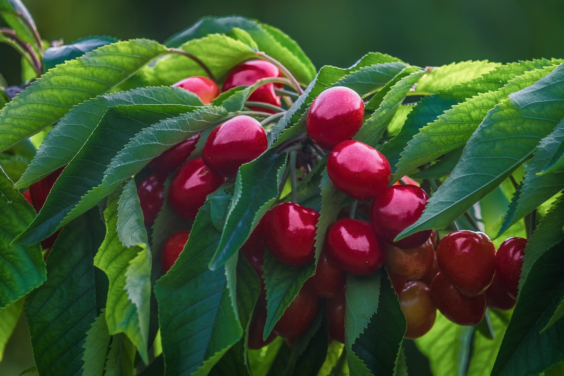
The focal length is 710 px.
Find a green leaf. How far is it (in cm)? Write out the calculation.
Position in the image: (88, 122)
Opposite edges: (17, 183), (179, 88)
Size in the image = sqrt((179 - 17)^2 + (183 - 88)^2) = 188 px
Actual size ≈ 6.8 cm
Depth = focal length * actual size / size in the image = 710 * 6.8 / 188 = 25.7 cm
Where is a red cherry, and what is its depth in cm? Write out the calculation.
Position in the image: (467, 261)
Opposite edges: (453, 232), (483, 292)
Size in the image = sqrt((483 - 453)^2 + (292 - 232)^2) = 67 px
Actual size ≈ 2.3 cm
Depth = focal length * actual size / size in the image = 710 * 2.3 / 67 = 24.4 cm
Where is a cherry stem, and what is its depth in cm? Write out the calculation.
Position in the image: (293, 176)
Opposite edges: (293, 150), (294, 203)
Size in the image = sqrt((294 - 293)^2 + (203 - 150)^2) = 53 px
Actual size ≈ 1.9 cm
Depth = focal length * actual size / size in the image = 710 * 1.9 / 53 = 25.5 cm
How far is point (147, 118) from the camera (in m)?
0.250
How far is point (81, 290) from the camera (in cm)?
25.1
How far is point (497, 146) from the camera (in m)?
0.220
